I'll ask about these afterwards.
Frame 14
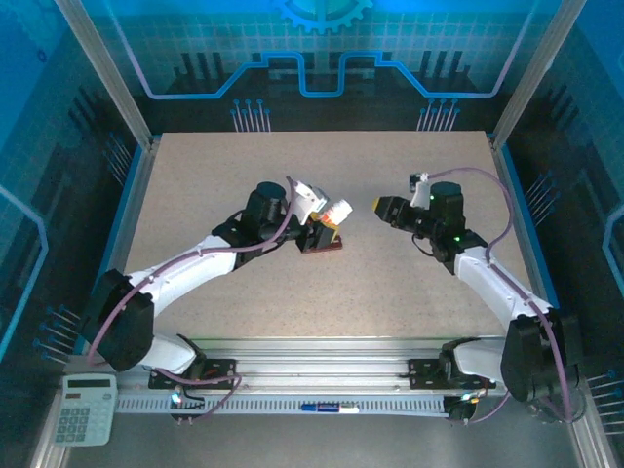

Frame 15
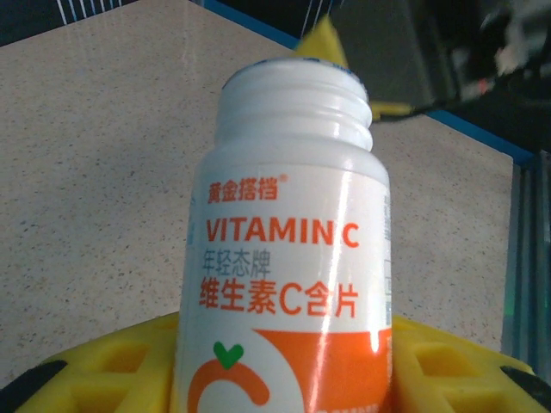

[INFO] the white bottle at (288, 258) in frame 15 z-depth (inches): 2.1
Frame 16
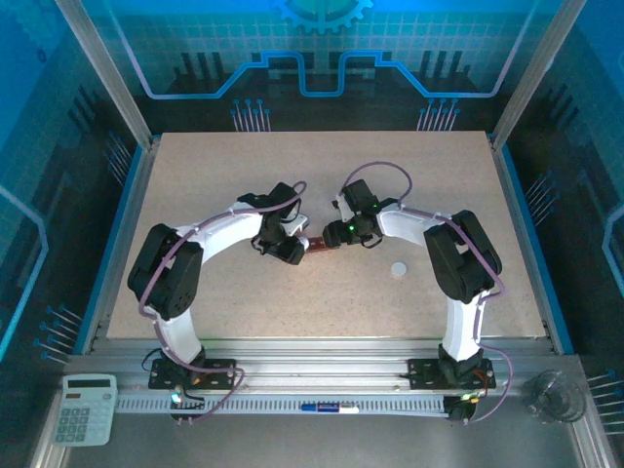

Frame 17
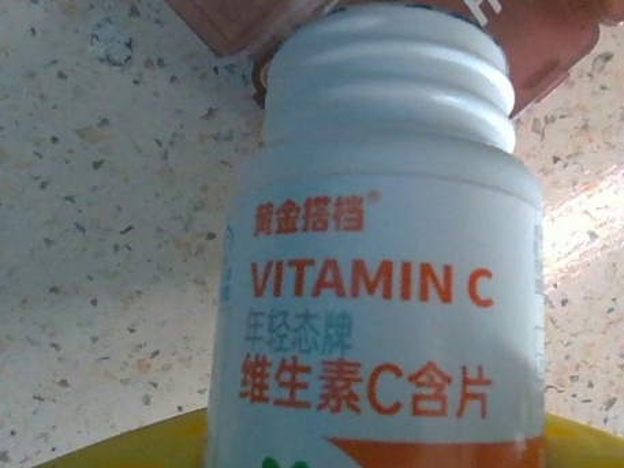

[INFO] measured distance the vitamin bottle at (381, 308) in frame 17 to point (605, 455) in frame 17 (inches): 1.5
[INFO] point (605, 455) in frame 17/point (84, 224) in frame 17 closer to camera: point (605, 455) in frame 17
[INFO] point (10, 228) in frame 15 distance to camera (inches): 11.8
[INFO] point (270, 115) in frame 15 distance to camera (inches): 2.4
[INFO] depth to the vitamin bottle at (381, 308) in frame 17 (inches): 2.0
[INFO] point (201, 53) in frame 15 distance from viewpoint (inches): 21.3
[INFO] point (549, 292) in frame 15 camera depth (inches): 14.6
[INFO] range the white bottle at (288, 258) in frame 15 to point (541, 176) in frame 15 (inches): 24.8
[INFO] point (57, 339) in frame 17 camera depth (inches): 5.0
